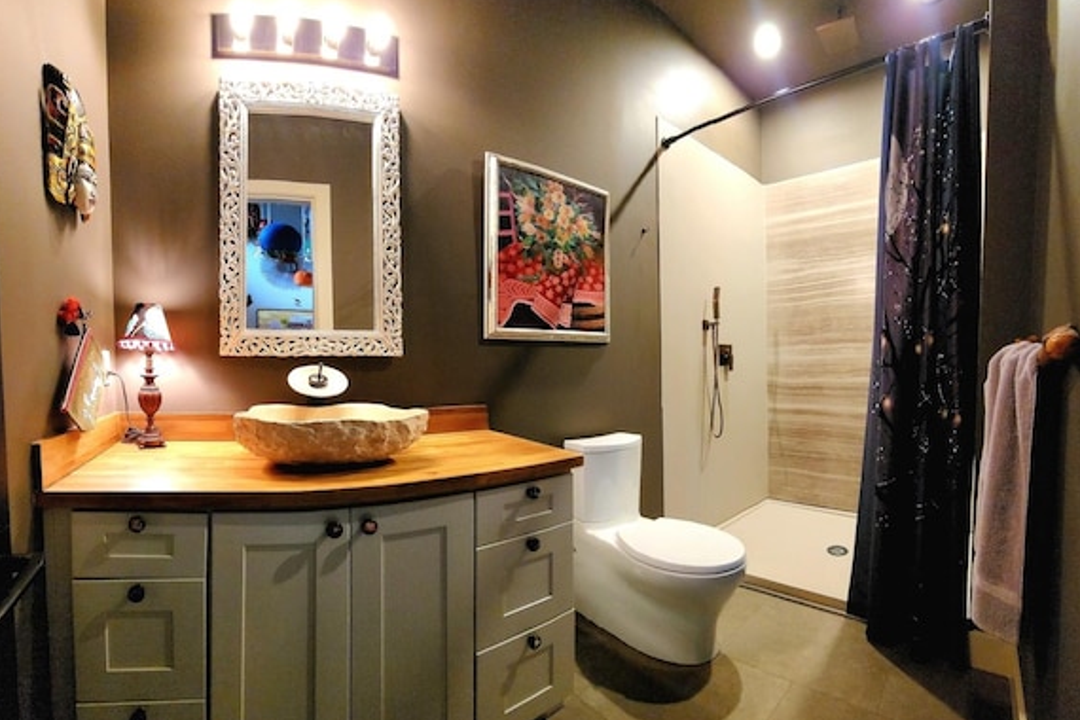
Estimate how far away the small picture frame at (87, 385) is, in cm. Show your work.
Edge pixels: (94, 333), (70, 424)
Actual size ≈ 23.6 cm
Size in pixels = √((94 − 70)² + (424 − 333)²) = 94 px
Focal length ≈ 470 px
Depth = focal length × actual size / size in pixels = 470 × 23.6 / 94 = 118.0 cm
